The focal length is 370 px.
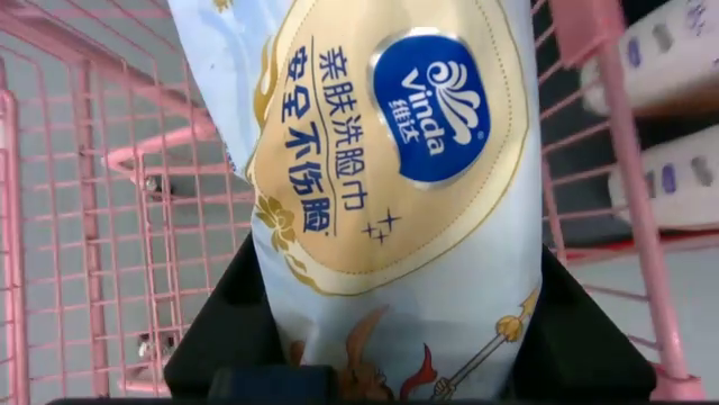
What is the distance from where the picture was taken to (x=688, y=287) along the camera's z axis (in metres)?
0.373

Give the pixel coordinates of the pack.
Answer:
[393,169]

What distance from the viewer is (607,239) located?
0.364 metres

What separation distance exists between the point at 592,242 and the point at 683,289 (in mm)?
108

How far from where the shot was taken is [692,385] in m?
0.157

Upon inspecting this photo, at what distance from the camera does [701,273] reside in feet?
1.216

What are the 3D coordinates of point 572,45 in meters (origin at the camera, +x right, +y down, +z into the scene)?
(0.105, -0.082, 0.182)

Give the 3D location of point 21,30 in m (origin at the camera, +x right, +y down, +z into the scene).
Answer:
(-0.236, -0.129, 0.264)

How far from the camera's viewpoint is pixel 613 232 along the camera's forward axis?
365mm

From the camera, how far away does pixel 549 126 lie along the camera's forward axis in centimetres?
37.8

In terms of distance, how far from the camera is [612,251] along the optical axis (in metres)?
0.363

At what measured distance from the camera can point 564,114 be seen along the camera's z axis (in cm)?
38.0

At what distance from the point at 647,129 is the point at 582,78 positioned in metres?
0.075

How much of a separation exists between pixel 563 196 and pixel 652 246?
22.1 cm
